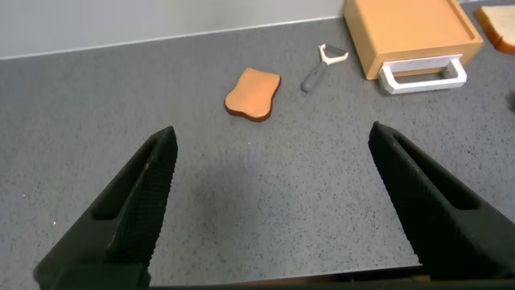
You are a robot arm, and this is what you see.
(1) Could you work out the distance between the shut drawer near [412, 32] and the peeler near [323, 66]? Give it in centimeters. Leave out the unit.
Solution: 18
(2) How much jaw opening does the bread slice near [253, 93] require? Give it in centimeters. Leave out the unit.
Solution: 8
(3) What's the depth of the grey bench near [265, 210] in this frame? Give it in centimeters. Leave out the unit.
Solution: 44
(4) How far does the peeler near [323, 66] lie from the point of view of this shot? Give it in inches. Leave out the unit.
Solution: 22
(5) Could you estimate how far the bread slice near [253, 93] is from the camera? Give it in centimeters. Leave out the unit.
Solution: 53
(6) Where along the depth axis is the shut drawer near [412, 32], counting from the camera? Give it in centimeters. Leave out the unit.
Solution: 50
